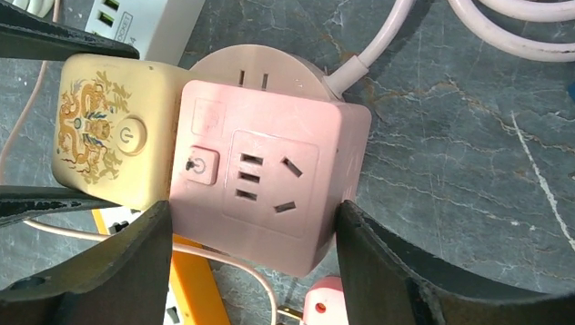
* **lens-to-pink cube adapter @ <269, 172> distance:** 12.9 cm.
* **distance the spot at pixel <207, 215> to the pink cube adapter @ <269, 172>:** 2.8 cm.
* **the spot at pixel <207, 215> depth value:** 13.7 cm.
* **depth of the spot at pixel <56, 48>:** 15.1 cm.
